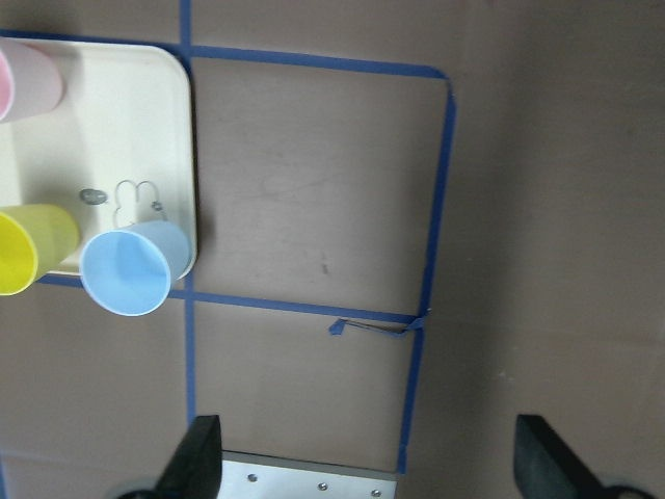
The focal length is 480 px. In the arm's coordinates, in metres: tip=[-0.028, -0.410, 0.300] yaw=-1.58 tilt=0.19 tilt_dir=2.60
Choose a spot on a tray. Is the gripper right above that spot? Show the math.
Tray: at (109, 156)
Going straight down, the gripper lands at: (381, 220)
Offset right in the image ~ -0.264 m
Offset up in the image ~ 0.065 m
Image right, in the arm's axes = (cos(yaw), sin(yaw)) = (cos(-1.58), sin(-1.58)) = (-0.009, -1.000)
Image up, in the arm's axes = (-sin(yaw), cos(yaw)) = (1.000, -0.009)
Move = offset right * image right + offset up * image up = -0.264 * (-0.009, -1.000) + 0.065 * (1.000, -0.009) = (0.067, 0.263) m
New position = tip + move = (-0.028, -0.410) + (0.067, 0.263) = (0.039, -0.147) m
Distance to move = sqrt(0.067**2 + 0.263**2) = 0.271 m
Lined up (within 0.02 m)? 0.271 >= 0.02, so no
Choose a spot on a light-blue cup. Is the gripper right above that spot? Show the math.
Light-blue cup: at (132, 264)
Going straight down, the gripper lands at: (381, 220)
Offset right in the image ~ -0.242 m
Offset up in the image ~ -0.038 m
Image right, in the arm's axes = (cos(yaw), sin(yaw)) = (cos(-1.58), sin(-1.58)) = (-0.009, -1.000)
Image up, in the arm's axes = (-sin(yaw), cos(yaw)) = (1.000, -0.009)
Move = offset right * image right + offset up * image up = -0.242 * (-0.009, -1.000) + (-0.038) * (1.000, -0.009) = (-0.036, 0.242) m
New position = tip + move = (-0.028, -0.410) + (-0.036, 0.242) = (-0.064, -0.168) m
Distance to move = sqrt((-0.036)**2 + 0.242**2) = 0.245 m
Lined up (within 0.02 m)? 0.245 >= 0.02, so no
